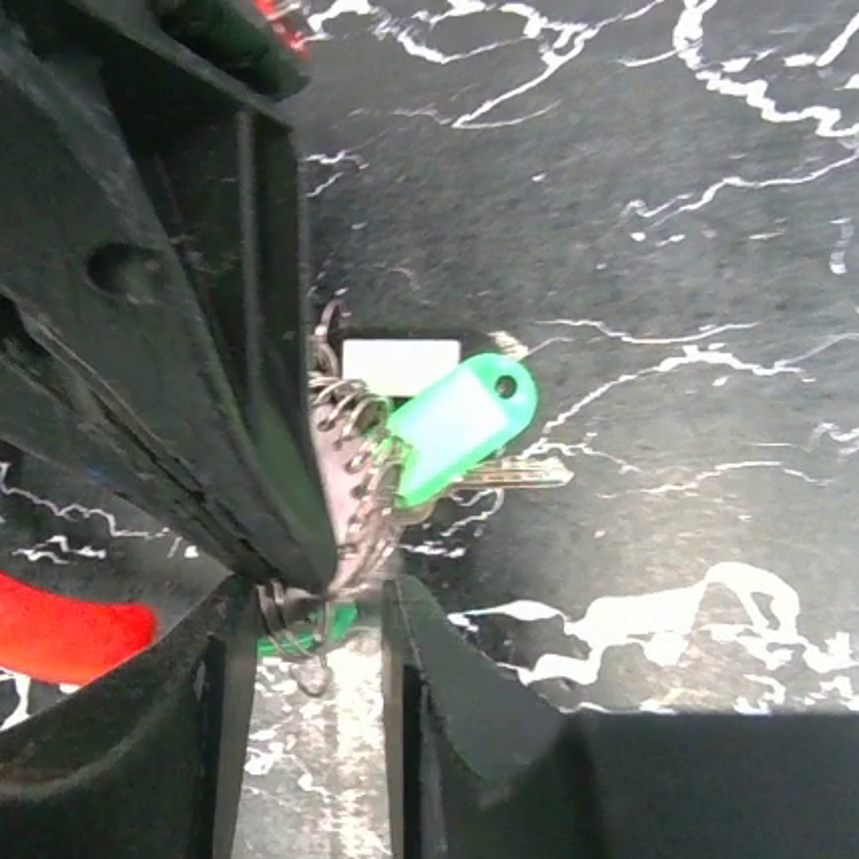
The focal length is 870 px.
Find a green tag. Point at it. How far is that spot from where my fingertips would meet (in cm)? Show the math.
Where the fingertips would meet: pixel (314, 594), depth ≈ 14.9 cm
Green tag: pixel (468, 412), depth ≈ 18.9 cm
Forward = object depth − fingertip depth = 18.9 − 14.9 = 4.0 cm
Right of the fingertips ≈ 3.1 cm
Down from the fingertips ≈ -3.5 cm
Distance = √(forward² + right² + down²) = √(4.0² + 3.1² + (-3.5)²) = 6.2 cm
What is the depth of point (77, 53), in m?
0.084
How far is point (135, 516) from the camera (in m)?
0.237
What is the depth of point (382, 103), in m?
0.232
